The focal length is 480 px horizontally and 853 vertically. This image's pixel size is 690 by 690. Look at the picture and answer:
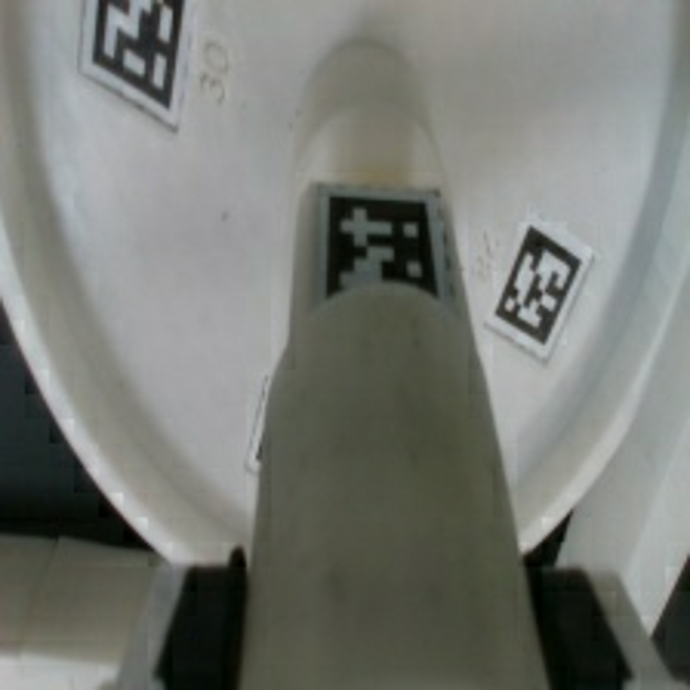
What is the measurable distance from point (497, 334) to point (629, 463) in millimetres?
52

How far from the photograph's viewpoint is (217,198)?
0.467 feet

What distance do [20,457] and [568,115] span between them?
191 mm

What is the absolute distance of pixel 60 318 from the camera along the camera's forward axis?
0.150 m

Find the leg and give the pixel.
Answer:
(386, 401)

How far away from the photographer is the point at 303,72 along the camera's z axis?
0.132 meters

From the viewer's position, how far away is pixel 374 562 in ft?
0.205

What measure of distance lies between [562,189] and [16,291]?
0.518ft

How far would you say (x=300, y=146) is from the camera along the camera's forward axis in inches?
5.19

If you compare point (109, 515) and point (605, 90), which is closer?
point (605, 90)

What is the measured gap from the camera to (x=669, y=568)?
6.61 inches

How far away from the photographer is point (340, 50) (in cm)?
13.0

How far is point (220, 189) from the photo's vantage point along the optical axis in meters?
0.142

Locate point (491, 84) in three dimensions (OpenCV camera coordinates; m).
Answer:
(0.039, -0.040, 0.135)

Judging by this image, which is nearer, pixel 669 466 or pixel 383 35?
pixel 383 35

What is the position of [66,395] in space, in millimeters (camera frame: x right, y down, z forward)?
(-86, 10, 148)

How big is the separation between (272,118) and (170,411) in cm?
7.0

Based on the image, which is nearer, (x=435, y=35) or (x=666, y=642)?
(x=435, y=35)

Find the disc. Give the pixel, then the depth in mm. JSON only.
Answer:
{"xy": [170, 278], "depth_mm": 150}
